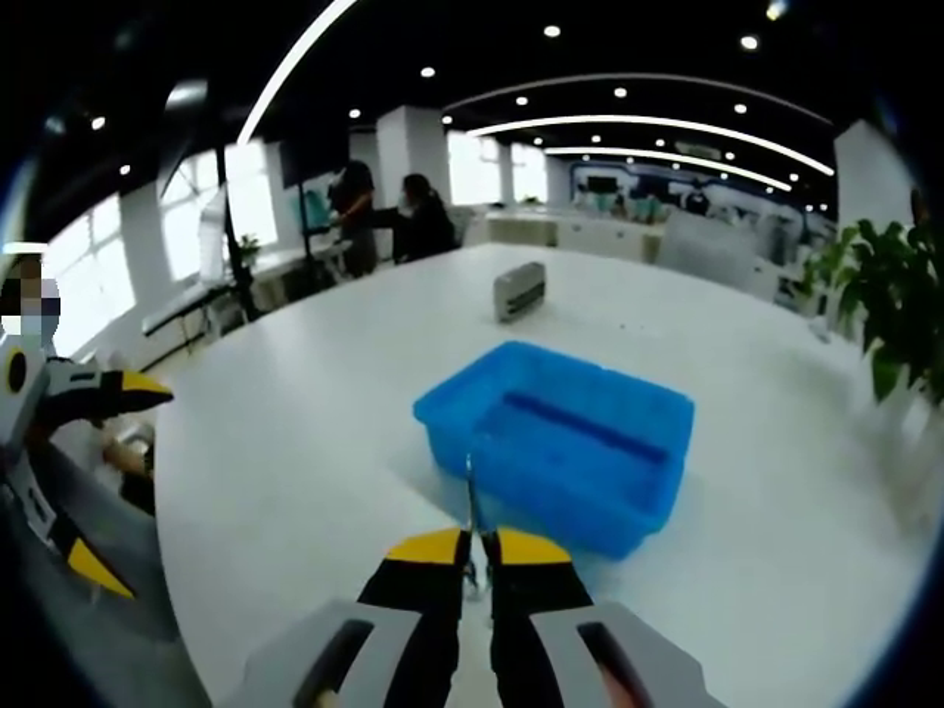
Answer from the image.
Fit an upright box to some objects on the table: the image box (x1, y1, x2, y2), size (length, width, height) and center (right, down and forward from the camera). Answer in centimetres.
1. blue plastic bin: [413, 342, 695, 558], [17.1, 12.1, 5.1], [6.4, 5.8, 20.7] cm

